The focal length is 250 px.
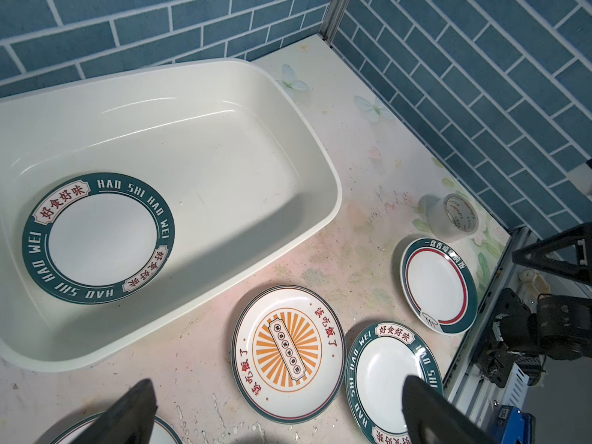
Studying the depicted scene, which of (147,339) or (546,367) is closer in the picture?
(147,339)

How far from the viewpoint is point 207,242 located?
39.4cm

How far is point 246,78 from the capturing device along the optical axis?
463 mm

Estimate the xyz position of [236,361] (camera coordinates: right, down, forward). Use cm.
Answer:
(-8.5, 18.4, 33.7)

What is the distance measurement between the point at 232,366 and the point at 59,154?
0.386 metres

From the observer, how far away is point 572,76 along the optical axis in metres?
0.535

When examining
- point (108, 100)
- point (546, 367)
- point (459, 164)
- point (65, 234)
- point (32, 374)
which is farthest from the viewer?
point (459, 164)

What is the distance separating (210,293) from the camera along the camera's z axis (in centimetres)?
28.7

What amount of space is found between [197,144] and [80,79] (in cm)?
17.9

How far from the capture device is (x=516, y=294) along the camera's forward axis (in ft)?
1.899

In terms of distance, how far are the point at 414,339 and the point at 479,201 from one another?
48.6cm

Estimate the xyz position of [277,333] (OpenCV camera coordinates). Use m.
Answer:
(-0.030, 0.163, 0.379)

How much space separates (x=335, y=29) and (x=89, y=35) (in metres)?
0.635

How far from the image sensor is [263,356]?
359 mm

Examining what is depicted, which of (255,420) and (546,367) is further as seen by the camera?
(546,367)

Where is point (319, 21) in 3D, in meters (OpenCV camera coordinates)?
(0.059, -0.507, 0.736)

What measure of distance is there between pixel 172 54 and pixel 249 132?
17.9 centimetres

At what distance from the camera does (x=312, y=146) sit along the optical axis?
437 mm

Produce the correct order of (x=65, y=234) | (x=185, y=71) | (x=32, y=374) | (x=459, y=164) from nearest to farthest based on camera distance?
(x=32, y=374)
(x=65, y=234)
(x=185, y=71)
(x=459, y=164)

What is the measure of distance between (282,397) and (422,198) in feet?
1.646

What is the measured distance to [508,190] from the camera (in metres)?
0.688

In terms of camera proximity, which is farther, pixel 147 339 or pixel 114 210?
pixel 114 210

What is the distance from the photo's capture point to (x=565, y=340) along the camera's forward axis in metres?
0.405
